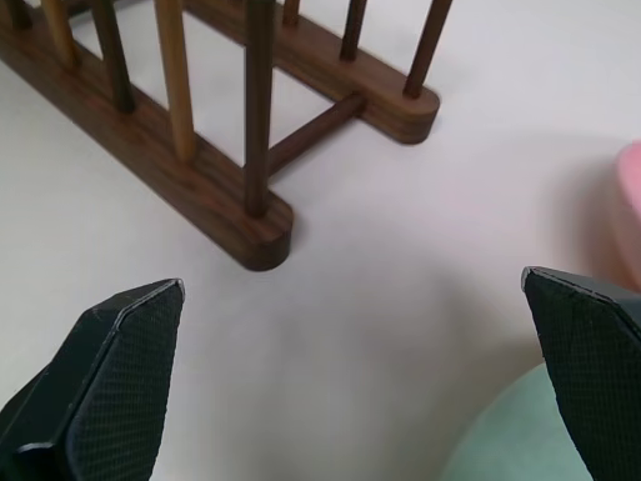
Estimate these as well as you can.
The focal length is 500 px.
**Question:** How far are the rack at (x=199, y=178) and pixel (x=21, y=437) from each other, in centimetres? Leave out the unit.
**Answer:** 14

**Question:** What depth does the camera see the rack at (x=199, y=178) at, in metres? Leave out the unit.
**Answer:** 0.19

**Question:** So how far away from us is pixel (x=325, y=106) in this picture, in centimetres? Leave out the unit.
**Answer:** 25

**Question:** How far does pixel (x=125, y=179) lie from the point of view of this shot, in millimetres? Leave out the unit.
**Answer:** 203

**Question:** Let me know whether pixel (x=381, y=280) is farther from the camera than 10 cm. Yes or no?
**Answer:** Yes.

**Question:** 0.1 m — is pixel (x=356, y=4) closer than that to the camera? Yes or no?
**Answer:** No.

